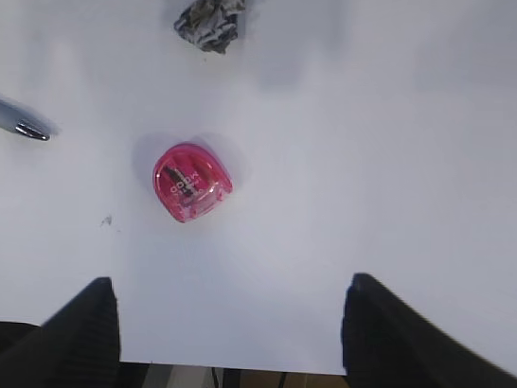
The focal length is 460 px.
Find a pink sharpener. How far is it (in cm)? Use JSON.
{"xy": [190, 181], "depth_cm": 25.0}
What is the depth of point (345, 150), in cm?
25.7
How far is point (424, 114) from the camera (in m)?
0.249
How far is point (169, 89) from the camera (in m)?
0.253
